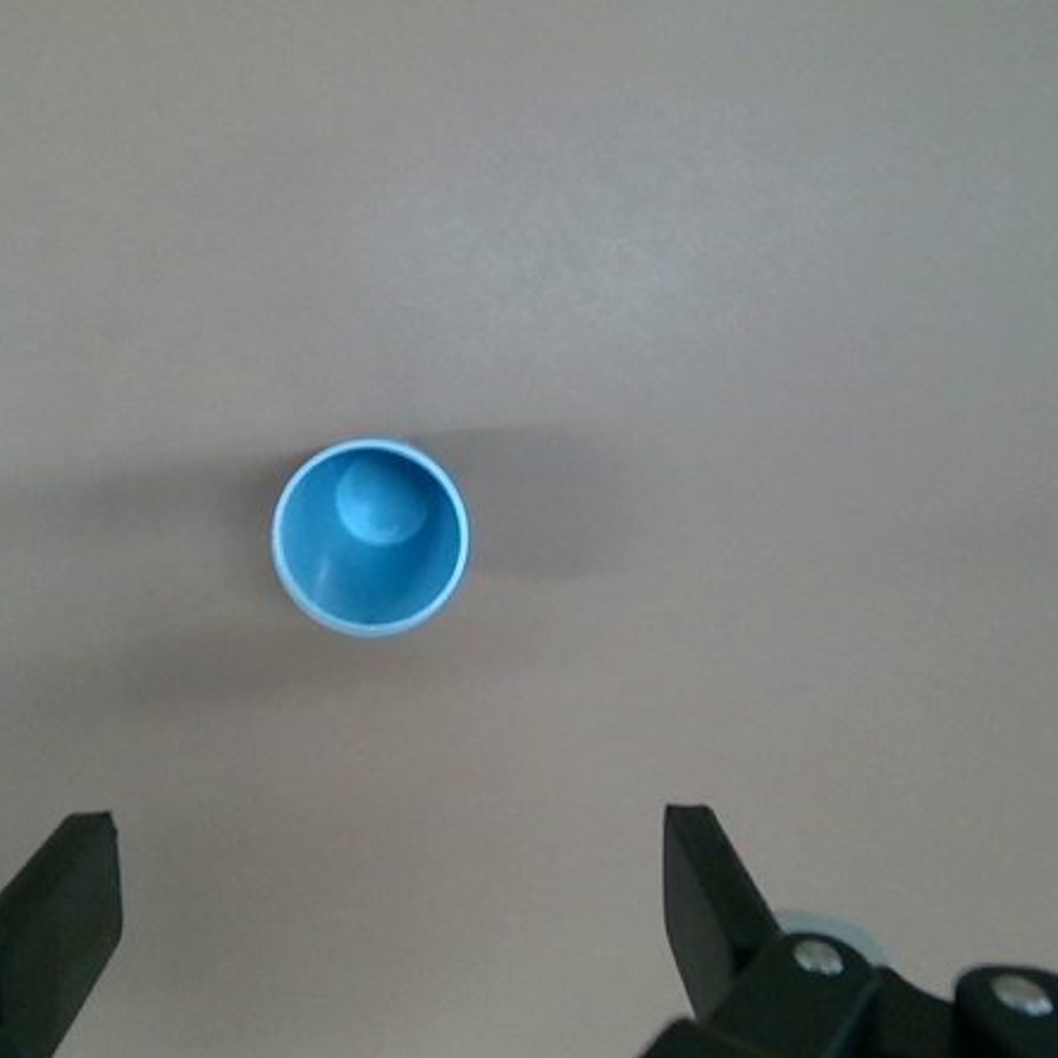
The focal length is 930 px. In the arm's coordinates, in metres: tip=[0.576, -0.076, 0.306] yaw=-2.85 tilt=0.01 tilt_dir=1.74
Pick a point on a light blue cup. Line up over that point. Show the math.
Light blue cup: pixel (368, 526)
Spot straight below the gripper: (424, 541)
Gap right in the image ~ -0.028 m
Gap up in the image ~ 0.003 m
Image right, in the arm's axes = (cos(yaw), sin(yaw)) = (cos(-2.85), sin(-2.85)) = (-0.958, -0.287)
Image up, in the arm's axes = (-sin(yaw), cos(yaw)) = (0.287, -0.958)
Move = gap right * image right + gap up * image up = -0.028 * (-0.958, -0.287) + 0.003 * (0.287, -0.958) = (0.028, 0.005) m
Target = tip + move = (0.576, -0.076) + (0.028, 0.005) = (0.604, -0.071) m
Length of the move = sqrt(0.028**2 + 0.005**2) = 0.028 m
Lined up before moving (within 0.02 m)? 0.028 >= 0.02, so no
